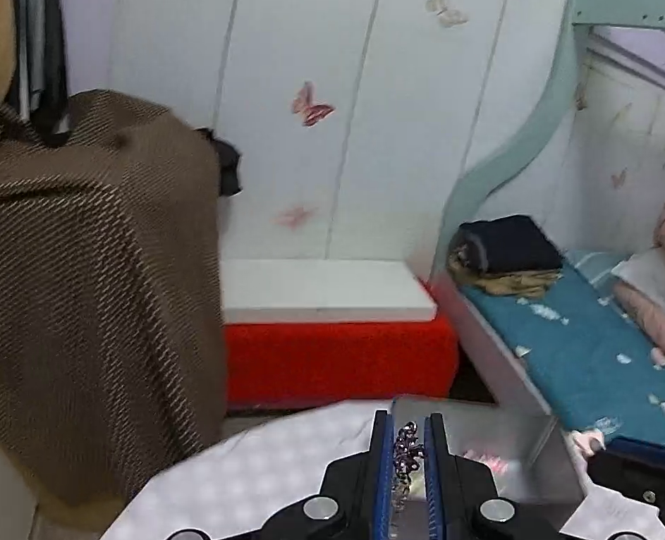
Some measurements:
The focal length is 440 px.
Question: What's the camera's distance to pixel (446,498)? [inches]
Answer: 2.9 inches

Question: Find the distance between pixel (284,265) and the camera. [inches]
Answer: 54.0 inches

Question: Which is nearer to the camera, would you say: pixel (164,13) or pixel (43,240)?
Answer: pixel (43,240)

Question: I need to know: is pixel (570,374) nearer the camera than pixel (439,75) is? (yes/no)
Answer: yes

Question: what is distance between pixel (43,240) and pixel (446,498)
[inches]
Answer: 24.0 inches

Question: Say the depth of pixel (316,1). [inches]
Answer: 41.9 inches

